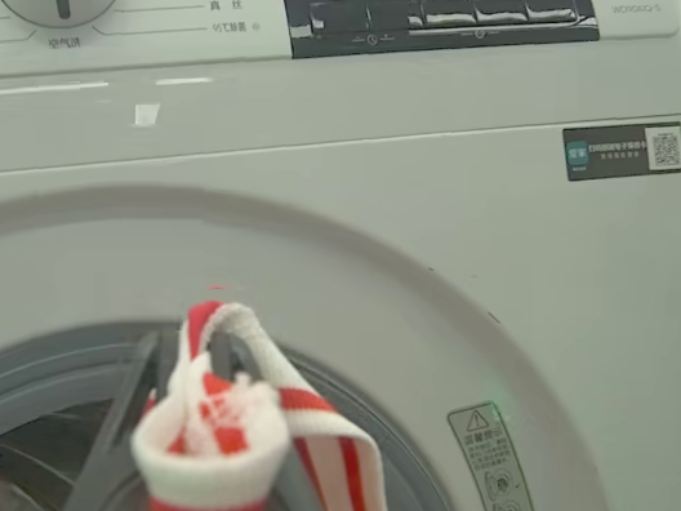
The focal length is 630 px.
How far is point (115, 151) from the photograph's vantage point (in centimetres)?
23.8

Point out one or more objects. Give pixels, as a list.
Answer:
- cuff (204, 466)

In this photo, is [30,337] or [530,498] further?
[530,498]

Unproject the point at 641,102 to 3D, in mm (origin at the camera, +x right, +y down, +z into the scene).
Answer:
(132, -68, 315)

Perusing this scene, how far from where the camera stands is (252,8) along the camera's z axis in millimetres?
259

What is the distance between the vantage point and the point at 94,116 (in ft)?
0.770

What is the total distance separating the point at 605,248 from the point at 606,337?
40 mm

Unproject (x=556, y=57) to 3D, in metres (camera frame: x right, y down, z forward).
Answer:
(0.092, -0.086, 0.301)

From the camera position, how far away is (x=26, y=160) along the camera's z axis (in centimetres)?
22.7

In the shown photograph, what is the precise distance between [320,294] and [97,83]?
0.128 metres

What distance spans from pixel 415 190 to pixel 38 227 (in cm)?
15.7

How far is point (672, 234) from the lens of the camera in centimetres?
31.9

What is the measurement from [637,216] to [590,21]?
0.294ft

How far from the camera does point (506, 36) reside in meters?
0.294

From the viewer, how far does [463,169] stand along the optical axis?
0.284 m

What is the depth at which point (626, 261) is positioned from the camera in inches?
12.27
